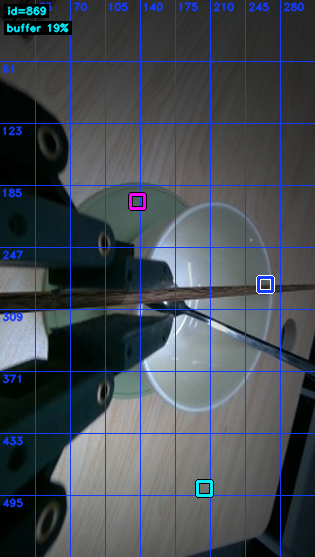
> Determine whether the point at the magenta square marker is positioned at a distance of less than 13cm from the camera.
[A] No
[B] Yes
[A]
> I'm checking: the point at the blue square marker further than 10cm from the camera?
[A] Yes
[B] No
[A]
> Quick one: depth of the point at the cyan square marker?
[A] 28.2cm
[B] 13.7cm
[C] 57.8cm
[A]
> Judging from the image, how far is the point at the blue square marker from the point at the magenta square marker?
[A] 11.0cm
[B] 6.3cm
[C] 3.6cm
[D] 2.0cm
[A]
